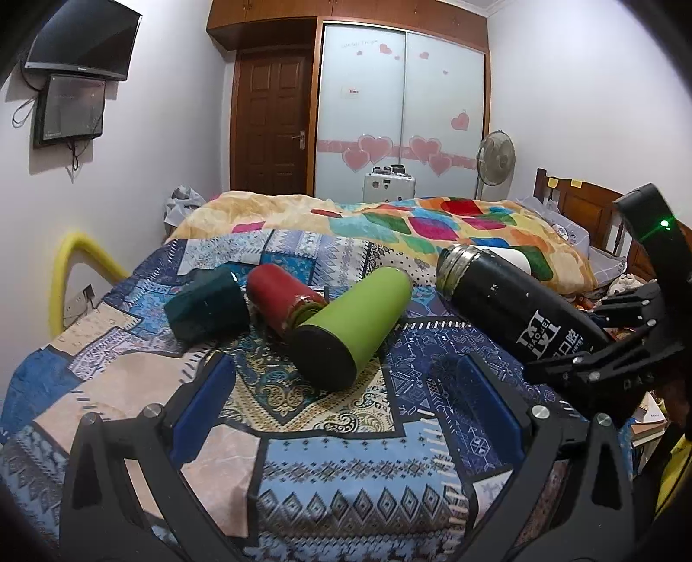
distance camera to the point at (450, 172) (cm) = 204.5
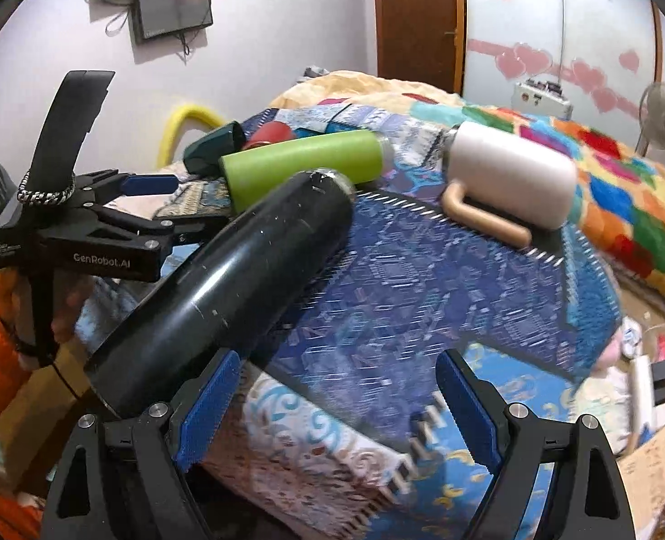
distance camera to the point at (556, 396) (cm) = 11.7
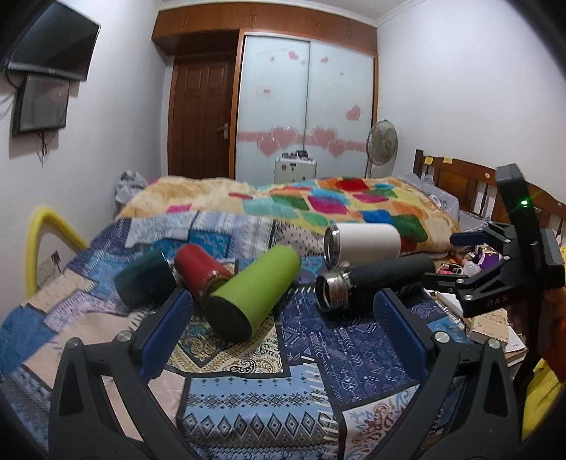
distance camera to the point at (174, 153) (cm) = 244.6
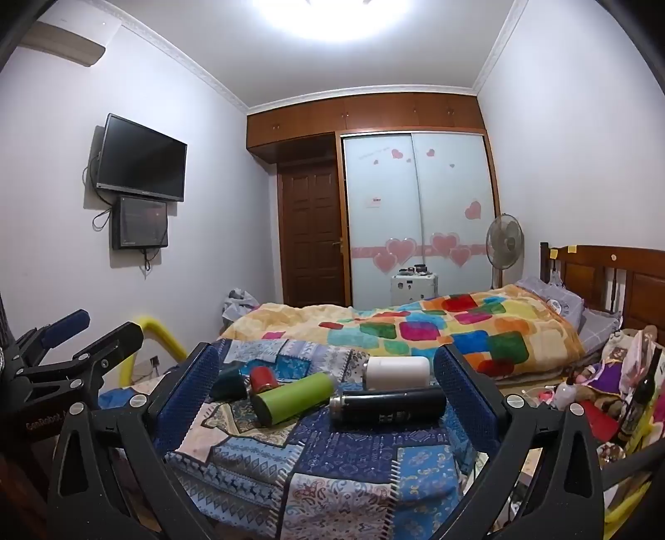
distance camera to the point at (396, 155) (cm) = 218.6
